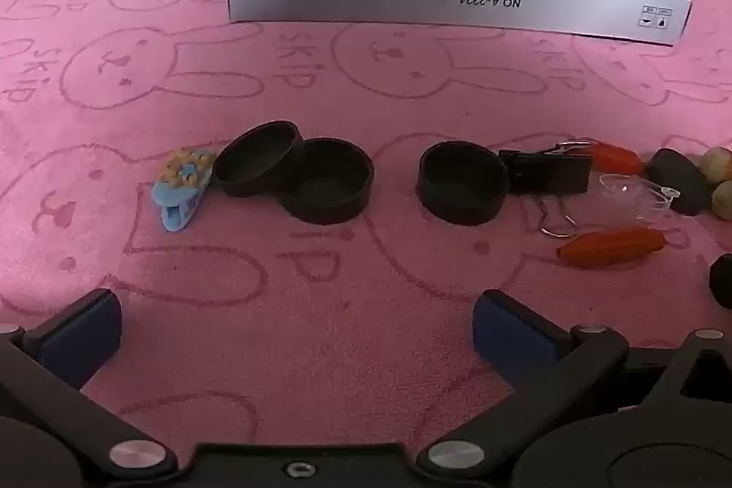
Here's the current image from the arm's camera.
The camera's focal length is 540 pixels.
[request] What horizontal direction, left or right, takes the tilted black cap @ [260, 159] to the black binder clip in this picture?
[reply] Right.
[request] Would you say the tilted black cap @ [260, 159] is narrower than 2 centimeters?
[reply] No.
